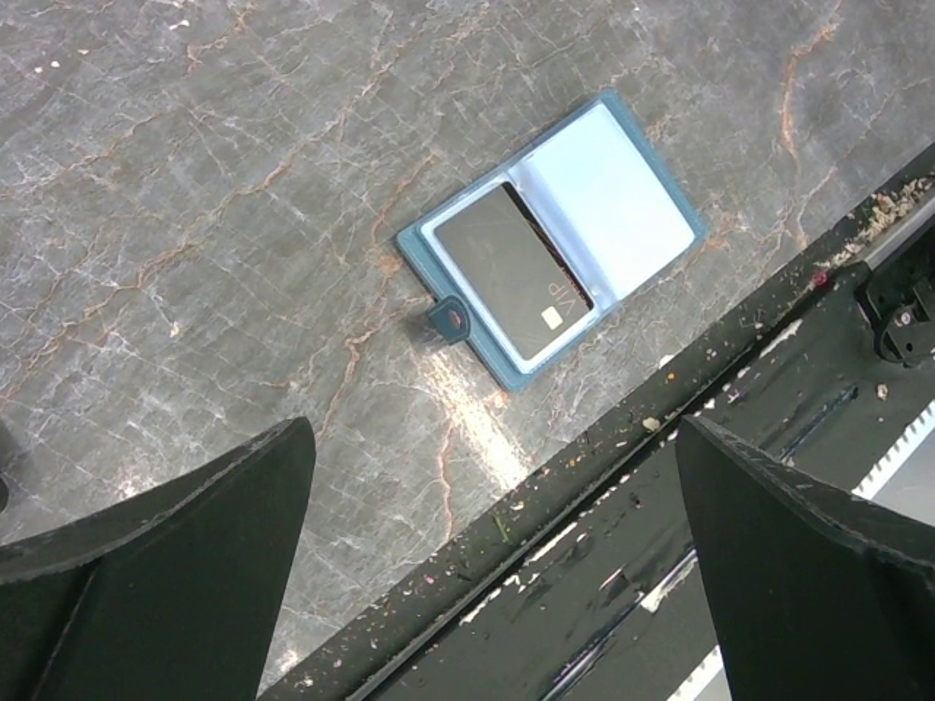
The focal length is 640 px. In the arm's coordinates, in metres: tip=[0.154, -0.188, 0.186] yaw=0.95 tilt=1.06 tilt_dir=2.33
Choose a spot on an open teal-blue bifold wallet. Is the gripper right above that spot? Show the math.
Open teal-blue bifold wallet: at (604, 197)
Going straight down, the gripper lands at: (380, 440)
Gap right in the image ≈ 0.118 m
Gap up in the image ≈ 0.135 m
Image right, in the arm's axes = (cos(yaw), sin(yaw)) = (cos(0.95), sin(0.95)) = (0.582, 0.813)
Image up, in the arm's axes = (-sin(yaw), cos(yaw)) = (-0.813, 0.582)
Move = gap right * image right + gap up * image up = 0.118 * (0.582, 0.813) + 0.135 * (-0.813, 0.582) = (-0.041, 0.175) m
New position = tip + move = (0.154, -0.188) + (-0.041, 0.175) = (0.113, -0.013) m
Distance to move = sqrt((-0.041)^2 + 0.175^2) = 0.180 m
Lined up (within 0.02 m)? 0.180 >= 0.02, so no
